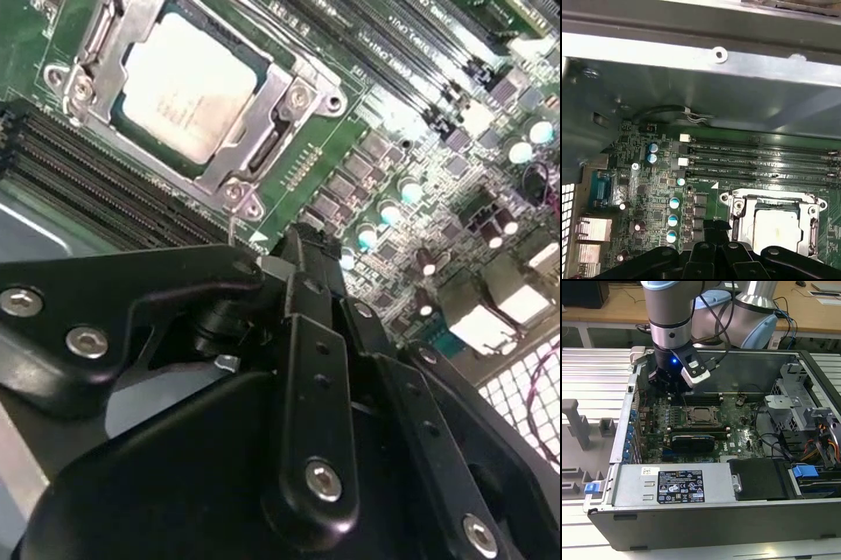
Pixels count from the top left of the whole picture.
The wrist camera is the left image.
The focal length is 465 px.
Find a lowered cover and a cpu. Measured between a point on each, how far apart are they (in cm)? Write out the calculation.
Lowered cover: pixel (112, 77), depth ≈ 17.1 cm
Cpu: pixel (189, 88), depth ≈ 17.0 cm
Difference across the image ≈ 2.9 cm
Depth difference = 17.1 − 17.0 = 0.1 cm
Total distance = √(difference across the image² + depth difference²) = √(2.9² + 0.1²) = 2.9 cm
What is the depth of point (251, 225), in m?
0.207
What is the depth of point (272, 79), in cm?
16.6
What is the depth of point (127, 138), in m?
0.187
